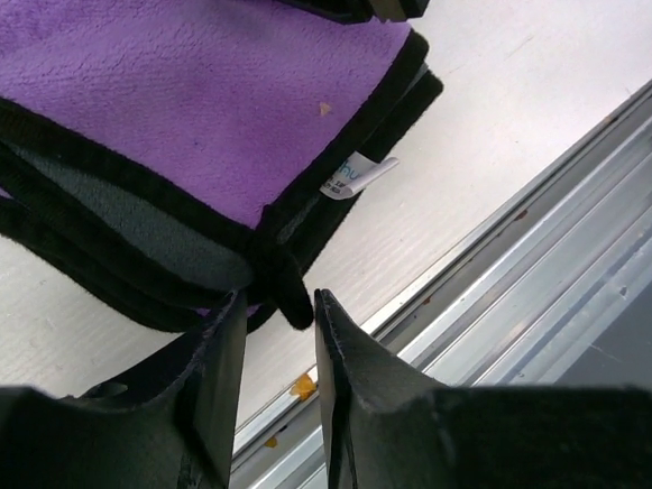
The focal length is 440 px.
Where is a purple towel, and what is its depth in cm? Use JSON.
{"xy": [167, 121], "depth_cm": 15.9}
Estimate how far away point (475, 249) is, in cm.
22.4
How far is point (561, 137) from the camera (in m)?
0.235
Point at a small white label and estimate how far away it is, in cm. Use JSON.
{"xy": [357, 172], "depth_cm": 17.8}
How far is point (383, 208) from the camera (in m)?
0.200
